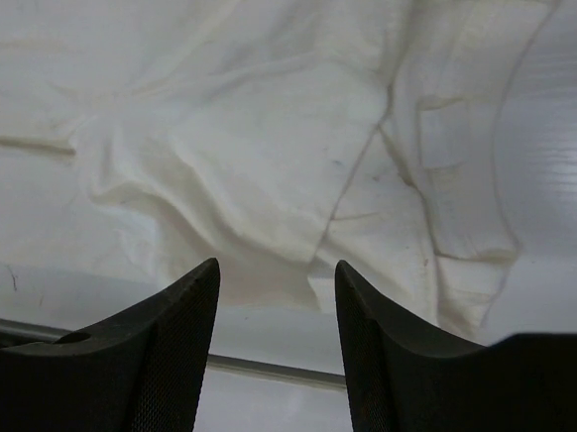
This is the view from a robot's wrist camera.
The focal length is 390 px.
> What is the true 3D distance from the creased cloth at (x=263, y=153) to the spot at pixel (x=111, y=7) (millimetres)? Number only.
117
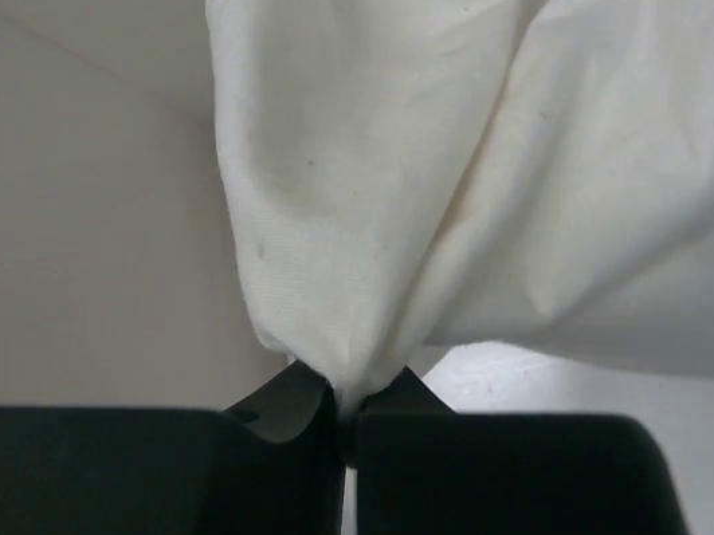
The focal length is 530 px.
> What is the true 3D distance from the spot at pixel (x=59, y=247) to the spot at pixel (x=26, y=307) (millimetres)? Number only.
59
